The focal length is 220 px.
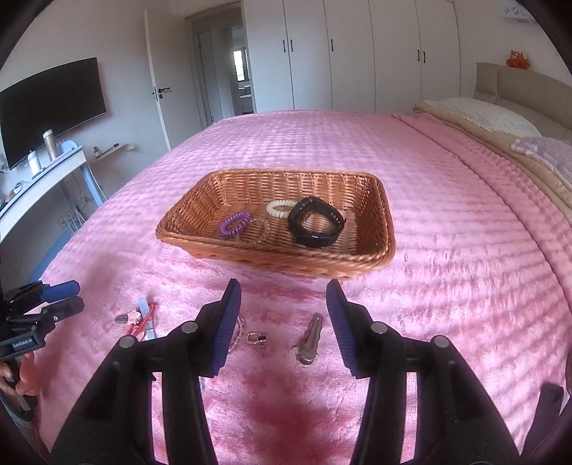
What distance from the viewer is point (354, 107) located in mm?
1748

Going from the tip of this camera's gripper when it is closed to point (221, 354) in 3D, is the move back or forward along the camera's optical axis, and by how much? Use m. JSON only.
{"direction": "back", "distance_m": 0.054}

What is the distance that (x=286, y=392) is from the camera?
6.06 inches

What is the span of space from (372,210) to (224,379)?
0.262m

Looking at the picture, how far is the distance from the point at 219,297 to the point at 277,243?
10.0 cm

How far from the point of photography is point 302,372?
16.8cm

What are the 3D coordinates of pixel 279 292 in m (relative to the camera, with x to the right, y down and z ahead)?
(-0.007, 0.067, 0.242)

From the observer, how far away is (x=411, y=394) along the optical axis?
13.2cm

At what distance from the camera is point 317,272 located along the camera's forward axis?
0.242 meters

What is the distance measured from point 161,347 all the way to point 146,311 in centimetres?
19.3

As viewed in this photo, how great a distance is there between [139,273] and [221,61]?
405.9 cm

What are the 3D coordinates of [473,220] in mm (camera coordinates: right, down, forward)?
(358, -22, 305)

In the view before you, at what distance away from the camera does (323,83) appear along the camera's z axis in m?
1.646

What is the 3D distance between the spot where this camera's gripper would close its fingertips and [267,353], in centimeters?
9.8

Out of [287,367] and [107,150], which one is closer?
[287,367]

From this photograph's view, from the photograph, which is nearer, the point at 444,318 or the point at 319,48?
the point at 444,318

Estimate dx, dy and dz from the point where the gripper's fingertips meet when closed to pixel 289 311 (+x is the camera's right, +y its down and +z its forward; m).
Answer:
(0.003, 0.046, 0.093)

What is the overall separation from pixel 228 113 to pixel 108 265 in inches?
155.89

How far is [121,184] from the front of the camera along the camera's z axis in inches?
59.44

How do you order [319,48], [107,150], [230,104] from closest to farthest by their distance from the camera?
[107,150] → [319,48] → [230,104]

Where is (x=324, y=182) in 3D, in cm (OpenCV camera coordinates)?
(6.2, -7.8, 34.1)

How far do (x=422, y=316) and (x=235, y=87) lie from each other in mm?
4437

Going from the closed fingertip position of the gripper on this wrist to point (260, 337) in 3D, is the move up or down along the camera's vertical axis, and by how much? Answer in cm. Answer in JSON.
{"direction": "down", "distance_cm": 6.6}

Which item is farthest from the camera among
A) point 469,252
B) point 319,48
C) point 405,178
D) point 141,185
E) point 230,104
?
point 230,104

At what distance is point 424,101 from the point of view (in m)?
1.050

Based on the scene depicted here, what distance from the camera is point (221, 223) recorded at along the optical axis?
12.62 inches

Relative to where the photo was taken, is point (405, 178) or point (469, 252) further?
point (405, 178)
